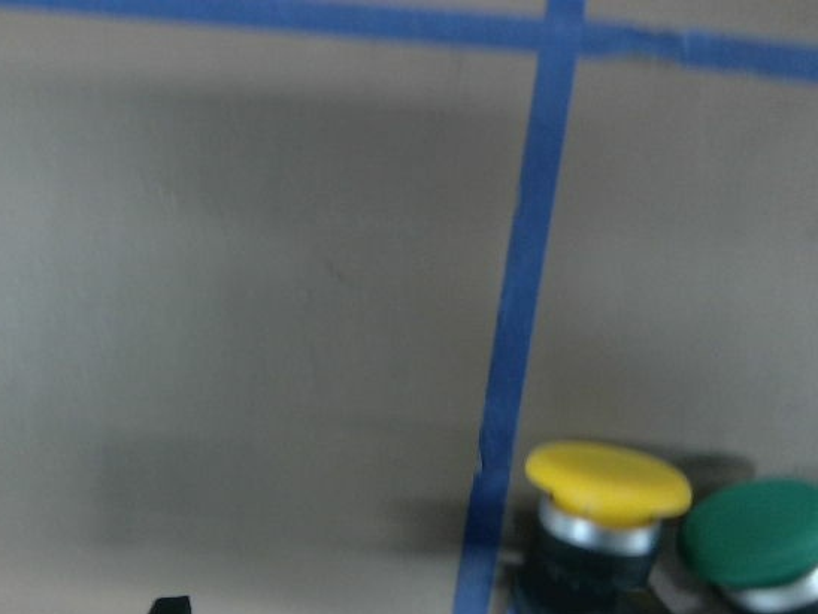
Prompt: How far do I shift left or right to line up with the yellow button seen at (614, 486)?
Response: 0.058 m right.

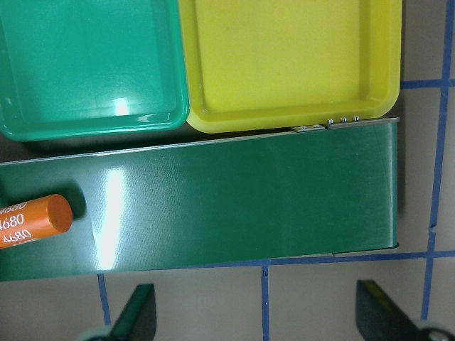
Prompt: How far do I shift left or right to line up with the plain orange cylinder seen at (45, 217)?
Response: 0.217 m left.

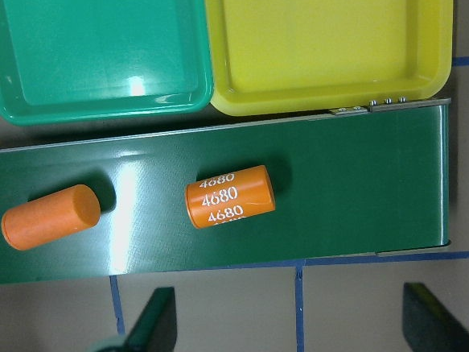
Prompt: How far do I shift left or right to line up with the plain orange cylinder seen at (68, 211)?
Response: 0.201 m left.

